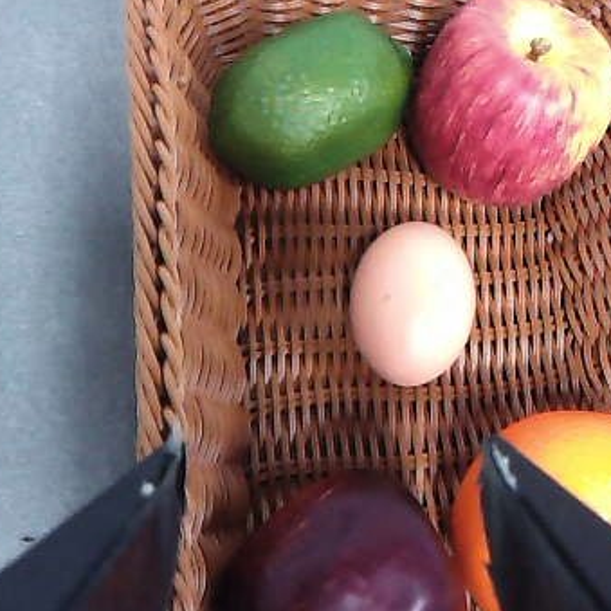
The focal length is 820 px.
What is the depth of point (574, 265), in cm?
32.6
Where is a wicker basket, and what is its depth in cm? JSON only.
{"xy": [610, 312], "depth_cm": 30.9}
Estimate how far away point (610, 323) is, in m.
0.309
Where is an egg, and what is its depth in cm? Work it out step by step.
Position in the image: (413, 285)
Edges: (412, 222), (412, 384)
Size in the image = 384 - 222 = 162 px
Real size: about 5.8 cm
Distance from the camera = focal length * real size / size in the image = 820 * 5.8 / 162 = 29.4 cm
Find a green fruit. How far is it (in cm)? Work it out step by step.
Position in the image: (312, 98)
Edges: (214, 149), (408, 52)
Size in the image = sqrt((408 - 214)^2 + (149 - 52)^2) = 217 px
Real size: about 7.9 cm
Distance from the camera = focal length * real size / size in the image = 820 * 7.9 / 217 = 29.9 cm
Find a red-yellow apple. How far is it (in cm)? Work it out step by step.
Position in the image: (521, 78)
Edges: (465, 194), (559, 5)
Size in the image = sqrt((559 - 465)^2 + (194 - 5)^2) = 211 px
Real size: about 7.6 cm
Distance from the camera = focal length * real size / size in the image = 820 * 7.6 / 211 = 29.5 cm
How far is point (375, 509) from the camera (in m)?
0.227
